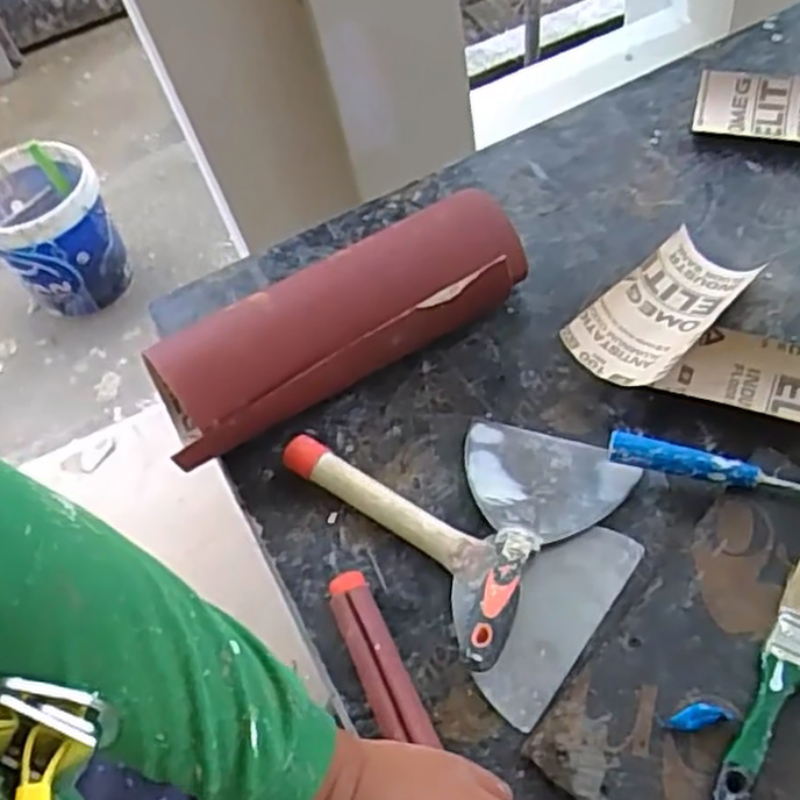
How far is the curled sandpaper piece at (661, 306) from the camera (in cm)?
71.8
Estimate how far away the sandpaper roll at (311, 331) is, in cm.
70.9
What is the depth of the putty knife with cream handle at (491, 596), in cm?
63.2
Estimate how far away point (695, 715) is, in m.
0.52
